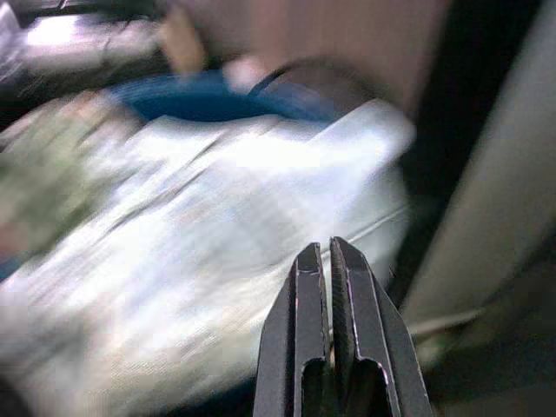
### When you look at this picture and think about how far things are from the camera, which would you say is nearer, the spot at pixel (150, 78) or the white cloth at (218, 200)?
The white cloth at (218, 200).

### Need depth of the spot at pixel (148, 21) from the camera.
0.47 meters.

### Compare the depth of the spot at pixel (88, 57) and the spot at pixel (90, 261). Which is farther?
The spot at pixel (88, 57).

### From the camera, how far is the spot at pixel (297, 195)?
0.24 meters.

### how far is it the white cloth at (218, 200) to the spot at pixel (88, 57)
0.31 meters.

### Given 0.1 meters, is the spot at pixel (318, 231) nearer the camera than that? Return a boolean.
False

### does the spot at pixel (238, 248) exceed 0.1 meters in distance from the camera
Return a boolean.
True

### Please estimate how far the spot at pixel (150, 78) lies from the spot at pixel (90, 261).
0.30 meters.

